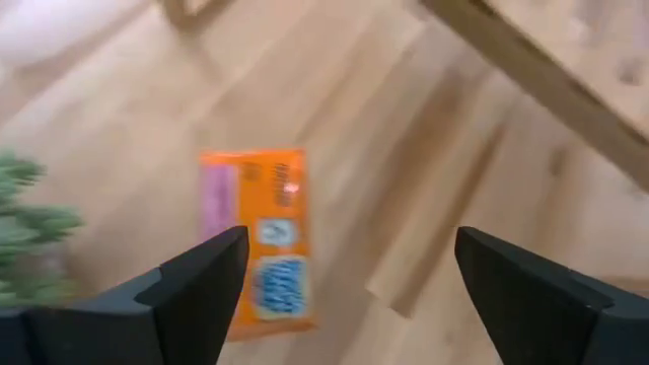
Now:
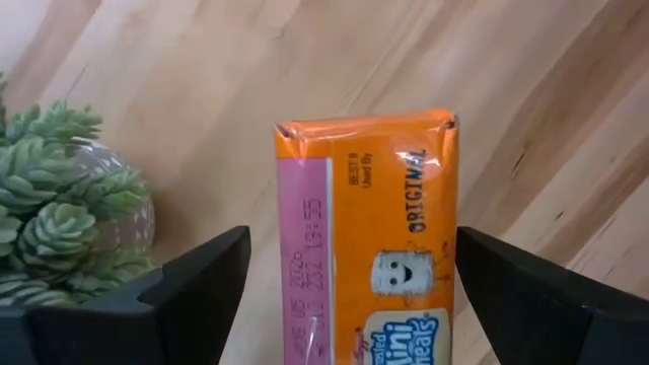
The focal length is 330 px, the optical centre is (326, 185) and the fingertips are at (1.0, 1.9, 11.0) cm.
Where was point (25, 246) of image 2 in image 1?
out of view
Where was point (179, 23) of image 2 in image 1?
[111, 115]
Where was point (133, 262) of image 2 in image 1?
[51, 284]
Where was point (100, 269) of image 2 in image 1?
[25, 286]
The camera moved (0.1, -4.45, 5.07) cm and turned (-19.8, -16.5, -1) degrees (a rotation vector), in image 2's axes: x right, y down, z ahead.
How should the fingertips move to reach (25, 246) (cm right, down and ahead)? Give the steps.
Match in image 1: out of view, so can't triangulate
Depth by eye ≈ 9.5 cm
Right of the camera = (x - centre x) · depth / focal length = (25 - 326) · 9.5 / 330 = -8.7 cm
Down from the camera = (y - centre y) · depth / focal length = (246 - 185) · 9.5 / 330 = 1.8 cm
From the fingertips = (right, down, depth) - fingertips = (-8.7, 1.8, 9.5) - (1.0, 1.9, 11.0) = (-9.7, -0.1, -1.5) cm
If I closed now, would that point be between the fingertips? no
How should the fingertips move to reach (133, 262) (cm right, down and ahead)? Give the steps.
Match in image 1: (51, 284)
Lens distortion: small
Without the rotation = (51, 284) rotated by (19.8, 16.5, 1) degrees = (190, 157)
Parallax in y = 157 - 262 = -105 px
Pixels from centre = 157 - 185 = -28 px
Depth = (focal length · move down - pixels from centre · move ahead) / parallax = (330 · (-4.45) - (-28) · 5.07) / (-105) = (-1468.5 - (-141.96)) / (-105) = -1326.54 / (-105) = 12.6 cm
Right of the camera = (x - centre x) · depth / focal length = (133 - 326) · 12.6 / 330 = -7.4 cm
Down from the camera = (y - centre y) · depth / focal length = (262 - 185) · 12.6 / 330 = 2.9 cm
From the fingertips = (right, down, depth) - fingertips = (-7.4, 2.9, 12.6) - (1.0, 1.9, 11.0) = (-8.4, 1.0, 1.6) cm
If I closed now, would that point be between the fingertips? no
